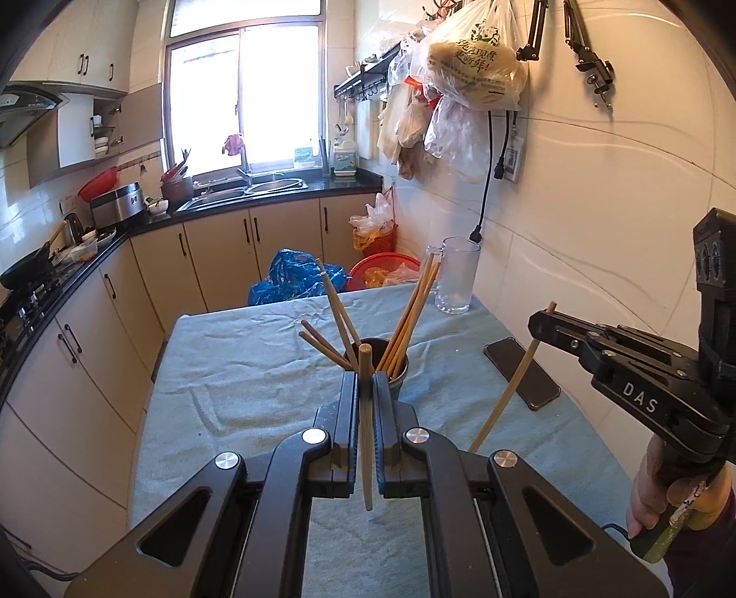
farther from lens, the spot at pixel (218, 166) or the spot at pixel (324, 443) ... spot at pixel (218, 166)
distance camera to the spot at pixel (389, 317) (m) ... 0.587
the spot at pixel (504, 240) vs the spot at pixel (532, 109) farther ... spot at pixel (504, 240)
the spot at pixel (159, 178) camera depth (m) ... 1.400
the spot at pixel (208, 165) depth from viewpoint (m) ... 1.584
est. distance the spot at pixel (218, 166) to the spot at pixel (208, 165) (m) ... 0.082
point-to-point distance the spot at pixel (159, 178)–the spot at pixel (532, 109) (m) ... 2.065
